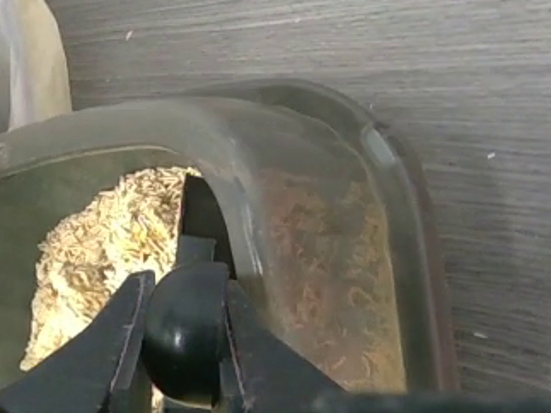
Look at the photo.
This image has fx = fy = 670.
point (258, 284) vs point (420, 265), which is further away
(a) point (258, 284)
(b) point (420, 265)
b
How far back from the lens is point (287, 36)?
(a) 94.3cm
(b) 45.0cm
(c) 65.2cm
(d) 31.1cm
d
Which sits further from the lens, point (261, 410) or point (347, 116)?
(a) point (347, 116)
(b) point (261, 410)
a
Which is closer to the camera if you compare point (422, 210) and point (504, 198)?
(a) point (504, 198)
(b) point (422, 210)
b
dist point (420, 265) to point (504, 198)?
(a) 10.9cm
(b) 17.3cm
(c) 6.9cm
c
